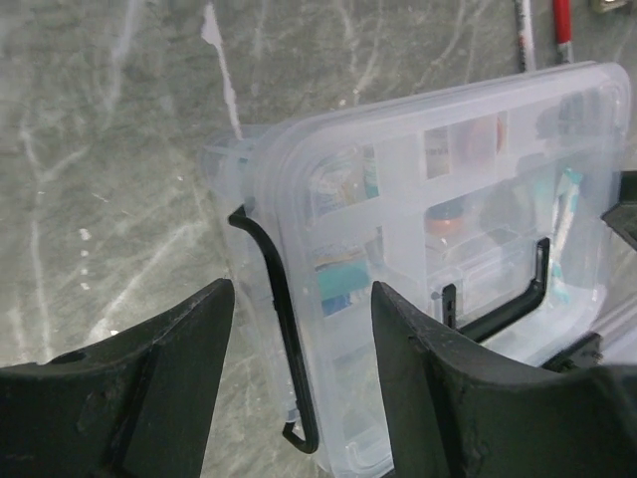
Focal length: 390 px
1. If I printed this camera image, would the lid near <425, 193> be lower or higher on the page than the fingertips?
higher
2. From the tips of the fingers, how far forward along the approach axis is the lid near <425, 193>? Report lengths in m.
0.033
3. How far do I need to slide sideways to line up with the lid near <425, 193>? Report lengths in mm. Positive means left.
-41
